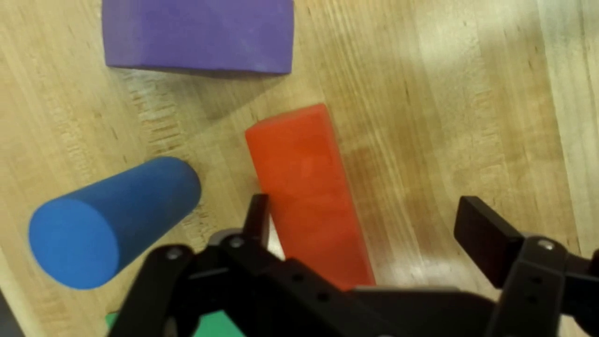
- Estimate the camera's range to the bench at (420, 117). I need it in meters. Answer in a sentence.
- The bench at (420, 117) has a depth from the camera of 0.178 m.
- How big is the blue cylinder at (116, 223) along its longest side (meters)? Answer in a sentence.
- Lengthwise, the blue cylinder at (116, 223) comes in at around 0.084 m.
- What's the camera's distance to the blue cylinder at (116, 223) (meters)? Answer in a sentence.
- Along the camera's viewing axis, the blue cylinder at (116, 223) is 0.131 m out.
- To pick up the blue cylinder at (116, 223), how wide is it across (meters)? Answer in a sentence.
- The span of the blue cylinder at (116, 223) from edge to edge is 0.036 m.
